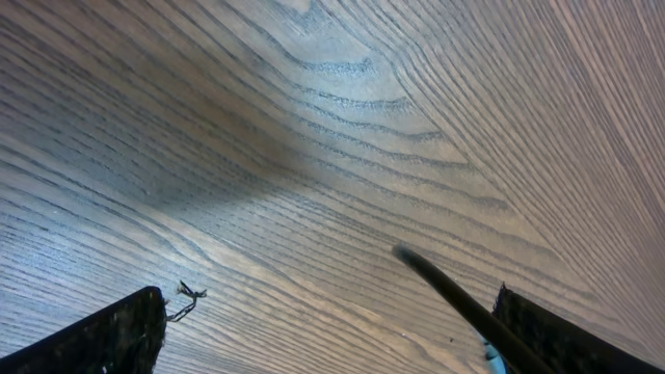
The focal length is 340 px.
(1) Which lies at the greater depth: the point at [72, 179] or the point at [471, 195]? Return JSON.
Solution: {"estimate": "point at [471, 195]"}
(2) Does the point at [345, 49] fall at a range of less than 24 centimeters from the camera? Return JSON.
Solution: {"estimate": true}
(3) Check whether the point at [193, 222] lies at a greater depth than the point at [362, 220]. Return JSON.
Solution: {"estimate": false}
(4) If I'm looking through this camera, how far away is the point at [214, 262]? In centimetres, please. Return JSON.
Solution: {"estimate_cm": 18.6}
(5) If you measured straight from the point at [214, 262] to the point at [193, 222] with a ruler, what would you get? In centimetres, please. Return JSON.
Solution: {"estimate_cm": 2.7}
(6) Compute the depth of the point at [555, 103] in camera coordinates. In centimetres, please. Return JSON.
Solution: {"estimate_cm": 21.6}
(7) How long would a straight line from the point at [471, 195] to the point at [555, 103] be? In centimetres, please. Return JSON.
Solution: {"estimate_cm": 7.9}
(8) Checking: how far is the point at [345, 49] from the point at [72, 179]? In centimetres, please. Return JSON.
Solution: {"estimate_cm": 13.8}
